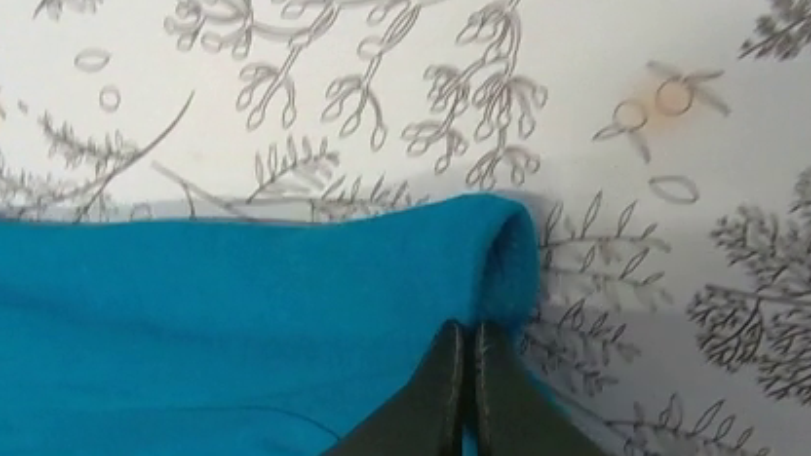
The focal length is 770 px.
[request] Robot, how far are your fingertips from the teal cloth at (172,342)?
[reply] Roughly 0.087m.
